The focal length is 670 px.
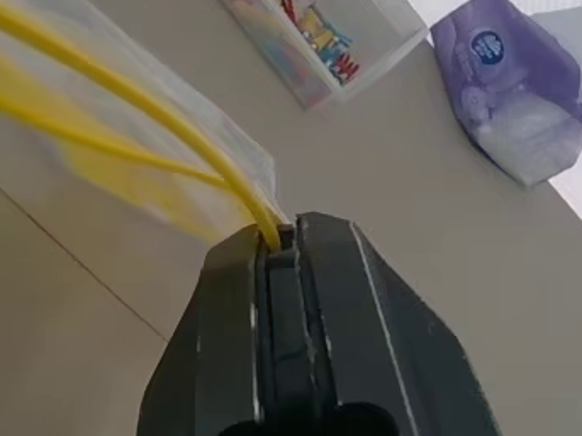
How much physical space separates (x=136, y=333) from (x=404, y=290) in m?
0.147

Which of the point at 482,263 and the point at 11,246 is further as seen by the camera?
the point at 482,263

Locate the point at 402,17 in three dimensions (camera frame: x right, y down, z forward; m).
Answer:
(0.070, -0.126, 0.421)

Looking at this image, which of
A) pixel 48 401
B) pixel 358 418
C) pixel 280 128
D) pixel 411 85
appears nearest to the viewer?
pixel 358 418

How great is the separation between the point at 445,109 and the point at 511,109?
0.047 meters

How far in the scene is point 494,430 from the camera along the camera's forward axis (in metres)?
0.063

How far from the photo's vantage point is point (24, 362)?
0.572 feet

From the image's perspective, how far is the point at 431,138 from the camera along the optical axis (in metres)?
0.462

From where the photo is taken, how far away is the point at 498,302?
1.312 ft

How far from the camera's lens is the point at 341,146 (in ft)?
1.212

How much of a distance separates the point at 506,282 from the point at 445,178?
0.075 meters

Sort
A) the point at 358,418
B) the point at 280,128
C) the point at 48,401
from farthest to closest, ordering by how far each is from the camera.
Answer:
the point at 280,128 → the point at 48,401 → the point at 358,418

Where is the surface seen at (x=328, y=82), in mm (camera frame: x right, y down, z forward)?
(20, -72, 354)

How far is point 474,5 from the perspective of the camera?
53.8 centimetres

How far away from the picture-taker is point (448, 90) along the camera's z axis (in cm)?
52.5

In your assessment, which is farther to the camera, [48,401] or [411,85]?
[411,85]

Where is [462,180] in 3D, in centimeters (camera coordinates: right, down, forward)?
(11.6, -2.6, 46.1)

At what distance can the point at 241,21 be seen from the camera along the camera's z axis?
0.358m

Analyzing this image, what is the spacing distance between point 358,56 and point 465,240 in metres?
0.131

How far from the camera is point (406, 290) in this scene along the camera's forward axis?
0.246 ft

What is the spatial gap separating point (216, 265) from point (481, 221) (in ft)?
1.272

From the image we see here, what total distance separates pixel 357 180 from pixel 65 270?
196 millimetres

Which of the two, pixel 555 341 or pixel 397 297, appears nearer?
pixel 397 297
